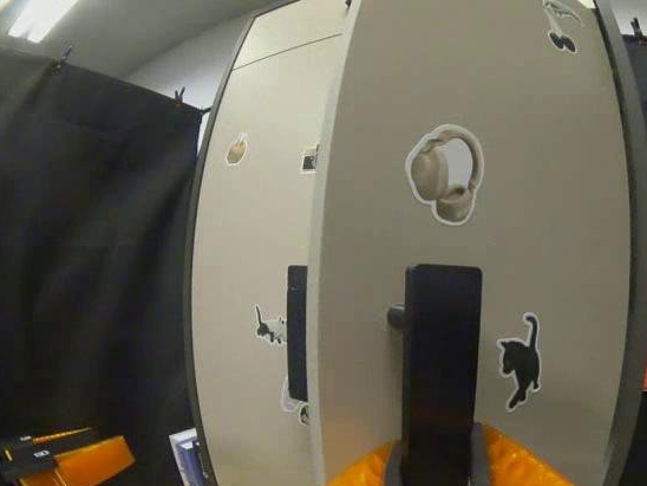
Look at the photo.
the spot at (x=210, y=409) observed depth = 457 millimetres
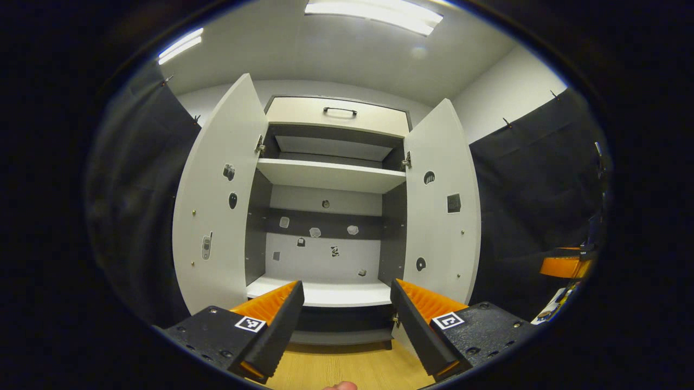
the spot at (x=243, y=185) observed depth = 399 millimetres
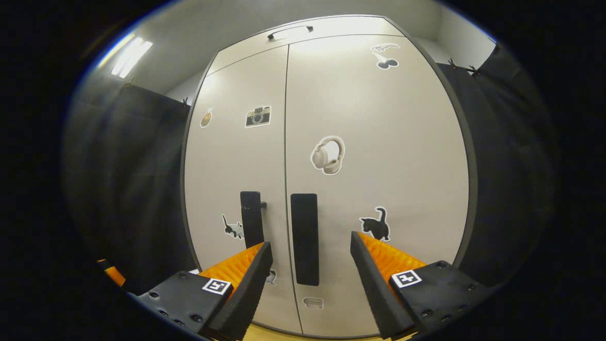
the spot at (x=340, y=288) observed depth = 182 millimetres
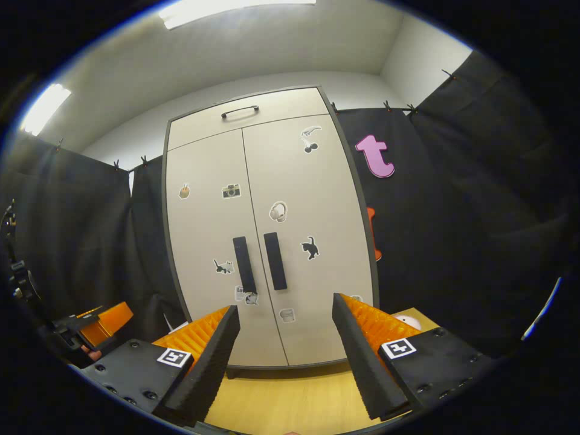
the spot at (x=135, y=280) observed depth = 810 millimetres
